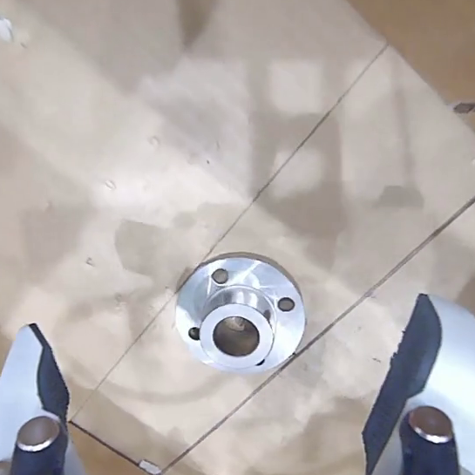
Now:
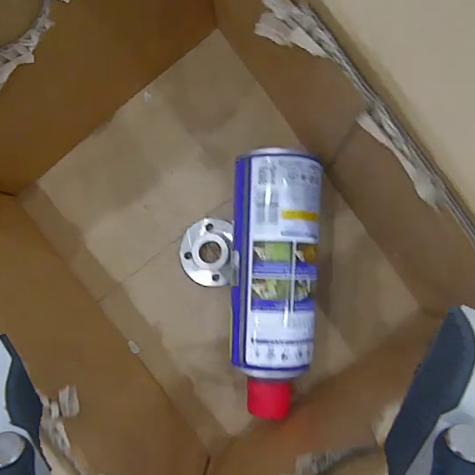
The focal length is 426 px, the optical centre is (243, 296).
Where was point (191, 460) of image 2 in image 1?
out of view
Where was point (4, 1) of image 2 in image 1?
out of view
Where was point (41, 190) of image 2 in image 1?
out of view
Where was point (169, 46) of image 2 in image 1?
out of view
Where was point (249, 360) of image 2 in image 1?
out of view
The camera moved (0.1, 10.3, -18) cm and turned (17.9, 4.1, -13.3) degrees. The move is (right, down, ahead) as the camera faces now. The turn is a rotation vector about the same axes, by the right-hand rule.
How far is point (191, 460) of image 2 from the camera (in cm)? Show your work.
Same point in image 1: out of view, so can't triangulate
Depth ≈ 33.3 cm
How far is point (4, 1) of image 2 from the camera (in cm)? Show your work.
Same point in image 1: out of view, so can't triangulate
Depth ≈ 19.7 cm
